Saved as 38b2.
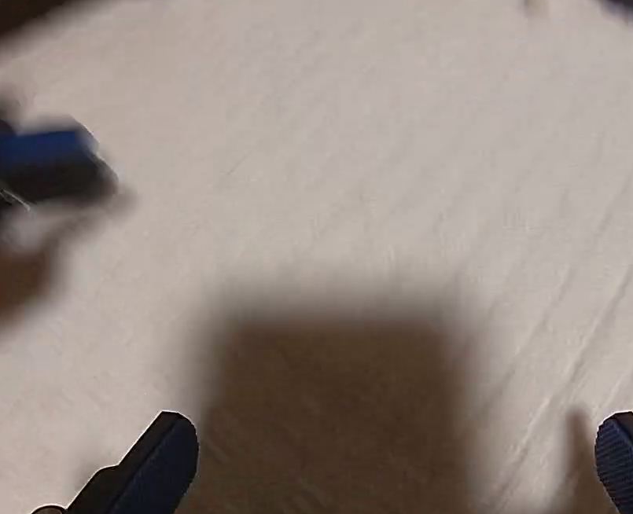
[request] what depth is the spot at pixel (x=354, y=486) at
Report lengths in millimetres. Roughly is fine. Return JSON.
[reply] {"answer_mm": 126}
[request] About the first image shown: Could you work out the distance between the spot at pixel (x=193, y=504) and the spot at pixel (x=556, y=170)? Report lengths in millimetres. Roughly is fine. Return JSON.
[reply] {"answer_mm": 177}
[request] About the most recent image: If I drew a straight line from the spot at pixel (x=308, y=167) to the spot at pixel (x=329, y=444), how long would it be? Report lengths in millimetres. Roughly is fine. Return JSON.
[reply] {"answer_mm": 112}
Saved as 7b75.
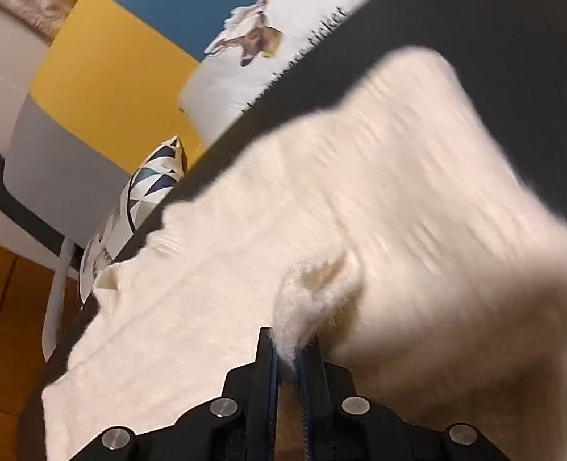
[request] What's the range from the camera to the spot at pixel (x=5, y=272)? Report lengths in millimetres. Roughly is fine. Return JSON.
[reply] {"answer_mm": 1214}
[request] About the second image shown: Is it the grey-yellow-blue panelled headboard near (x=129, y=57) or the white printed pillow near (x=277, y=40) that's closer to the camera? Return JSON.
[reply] {"answer": "white printed pillow"}
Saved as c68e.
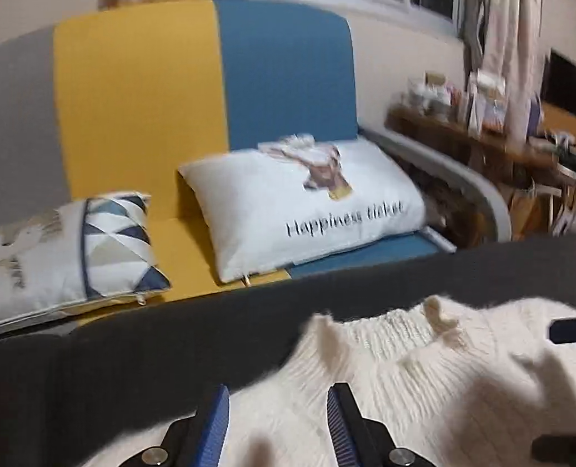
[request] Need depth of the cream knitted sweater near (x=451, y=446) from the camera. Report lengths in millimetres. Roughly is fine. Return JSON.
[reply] {"answer_mm": 141}
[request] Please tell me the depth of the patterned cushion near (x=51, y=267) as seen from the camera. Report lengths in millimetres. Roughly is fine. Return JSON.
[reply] {"answer_mm": 437}
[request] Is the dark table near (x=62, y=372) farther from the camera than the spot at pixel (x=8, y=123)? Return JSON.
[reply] {"answer": false}
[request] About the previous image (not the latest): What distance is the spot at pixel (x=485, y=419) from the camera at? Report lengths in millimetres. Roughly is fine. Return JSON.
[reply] {"answer_mm": 79}
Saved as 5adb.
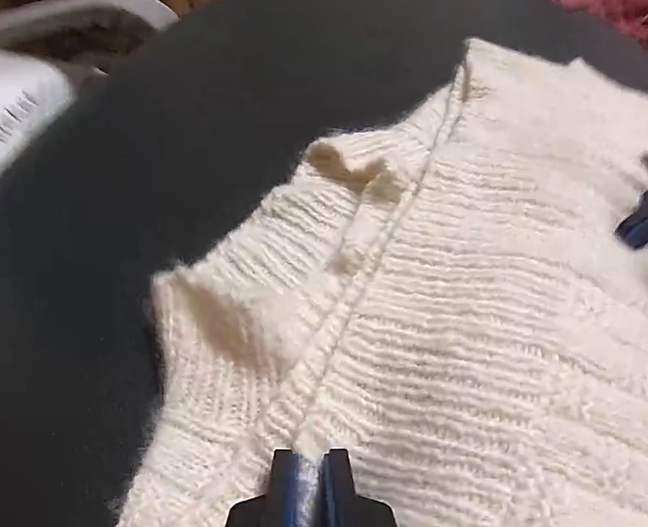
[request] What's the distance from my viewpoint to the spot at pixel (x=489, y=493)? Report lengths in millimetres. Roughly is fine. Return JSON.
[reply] {"answer_mm": 105}
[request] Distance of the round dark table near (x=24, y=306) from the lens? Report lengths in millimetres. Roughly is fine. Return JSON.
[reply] {"answer_mm": 177}
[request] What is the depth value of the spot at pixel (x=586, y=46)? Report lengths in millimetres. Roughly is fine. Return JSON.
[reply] {"answer_mm": 383}
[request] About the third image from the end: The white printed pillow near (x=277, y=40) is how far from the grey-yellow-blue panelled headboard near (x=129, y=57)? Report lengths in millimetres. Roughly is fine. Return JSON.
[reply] {"answer_mm": 427}
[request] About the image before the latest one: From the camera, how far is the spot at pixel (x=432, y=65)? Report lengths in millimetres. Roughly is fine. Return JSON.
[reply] {"answer_mm": 1256}
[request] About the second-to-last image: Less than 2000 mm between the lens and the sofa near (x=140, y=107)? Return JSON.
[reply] {"answer": true}
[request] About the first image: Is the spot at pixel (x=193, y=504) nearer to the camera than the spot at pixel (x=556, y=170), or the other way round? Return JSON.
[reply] {"answer": "spot at pixel (x=193, y=504)"}
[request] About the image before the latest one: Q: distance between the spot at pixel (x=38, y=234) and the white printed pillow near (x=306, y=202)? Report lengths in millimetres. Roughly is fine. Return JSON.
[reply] {"answer_mm": 498}
